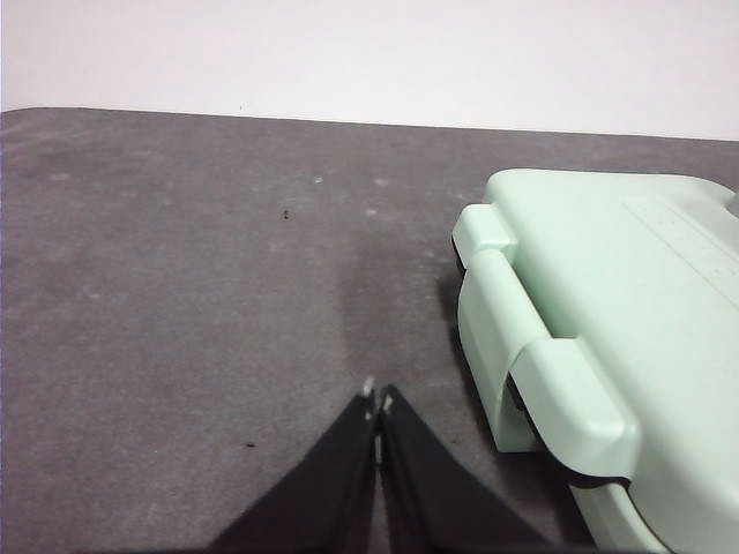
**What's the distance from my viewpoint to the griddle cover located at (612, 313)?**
approx. 21.3 cm

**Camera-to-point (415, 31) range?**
approx. 63.7 cm

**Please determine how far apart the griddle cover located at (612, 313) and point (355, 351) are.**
approx. 15.0 cm

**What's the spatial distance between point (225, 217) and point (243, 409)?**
approx. 21.5 cm

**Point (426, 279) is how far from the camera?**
approx. 38.5 cm

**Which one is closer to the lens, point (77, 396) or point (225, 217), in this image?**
point (77, 396)

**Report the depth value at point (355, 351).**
approx. 31.1 cm

